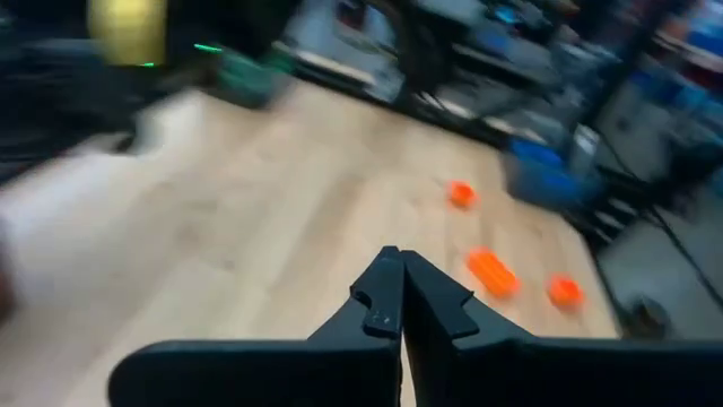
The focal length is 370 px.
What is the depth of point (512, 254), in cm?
53.1
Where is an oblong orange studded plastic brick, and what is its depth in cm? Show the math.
Location: (488, 269)
Edge pixels: (470, 252), (512, 293)
Size in the image = √((512 − 470)² + (293 − 252)²) = 59 px
True size ≈ 7.2 cm
Depth = focal length × true size ÷ size in the image = 370 × 7.2 ÷ 59 = 45.2 cm
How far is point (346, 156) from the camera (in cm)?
61.4
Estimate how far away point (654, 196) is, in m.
0.79
